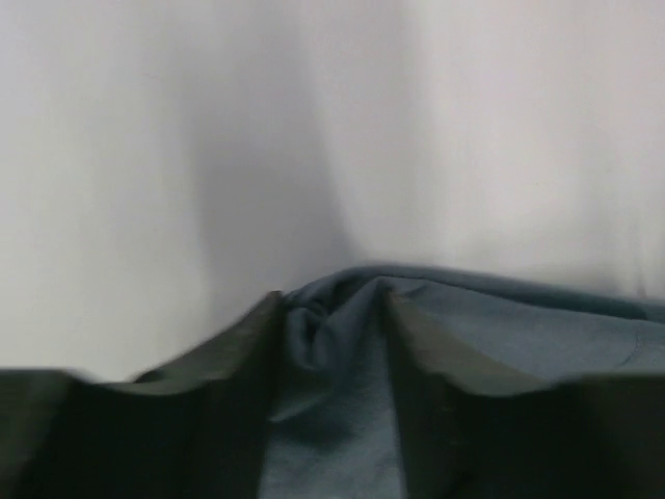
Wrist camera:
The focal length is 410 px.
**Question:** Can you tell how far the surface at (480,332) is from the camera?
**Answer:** Around 14.6 cm.

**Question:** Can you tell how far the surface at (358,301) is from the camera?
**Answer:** Around 14.1 cm.

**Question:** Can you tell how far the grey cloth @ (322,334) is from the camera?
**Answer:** Around 14.2 cm.

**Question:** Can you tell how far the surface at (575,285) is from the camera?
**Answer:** Around 15.8 cm.

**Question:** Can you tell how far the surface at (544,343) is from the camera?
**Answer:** Around 14.7 cm.

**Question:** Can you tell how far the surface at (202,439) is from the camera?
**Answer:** Around 6.5 cm.

